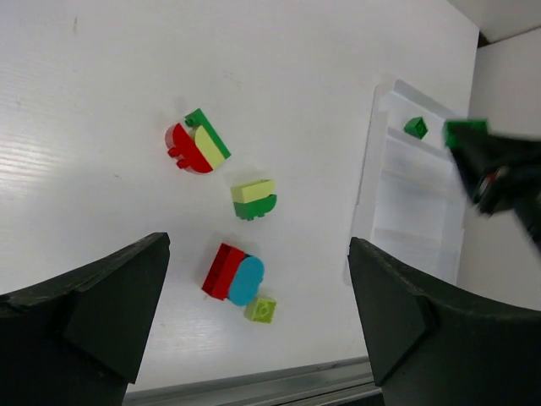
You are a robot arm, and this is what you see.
Does the tray seen at x=418, y=199 sit beyond the 1 metre mark from the camera?
A. No
B. Yes
=> A
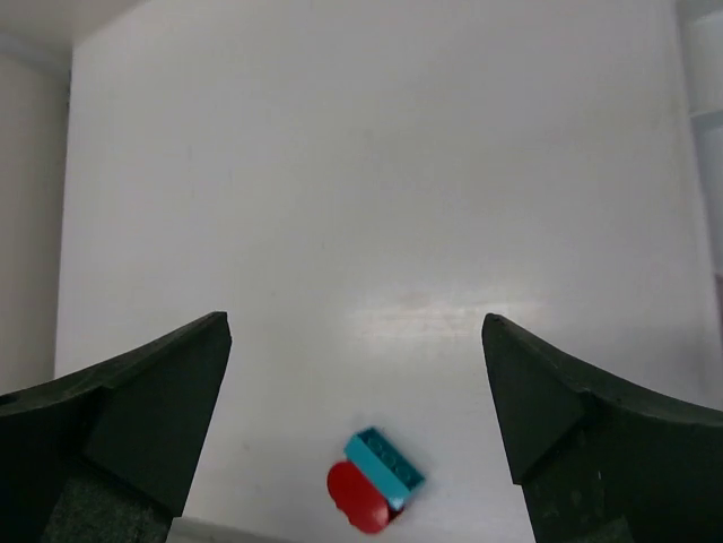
Does the cyan brick seen at x=384, y=460 sit beyond the 0.8 metres mark from the camera?
A. Yes
B. No
=> B
